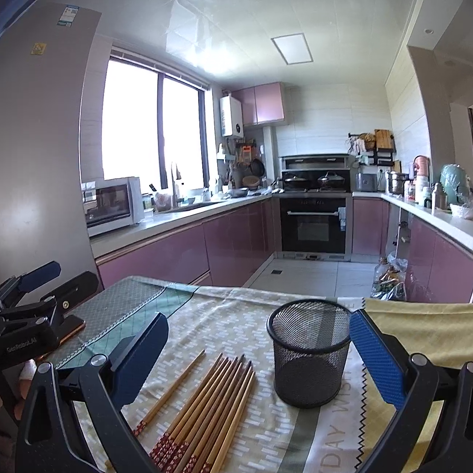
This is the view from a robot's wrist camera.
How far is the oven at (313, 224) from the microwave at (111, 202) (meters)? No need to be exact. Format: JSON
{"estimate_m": 2.1}
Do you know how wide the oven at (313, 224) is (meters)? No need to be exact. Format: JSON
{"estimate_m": 0.8}
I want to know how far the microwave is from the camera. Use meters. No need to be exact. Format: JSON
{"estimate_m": 0.9}
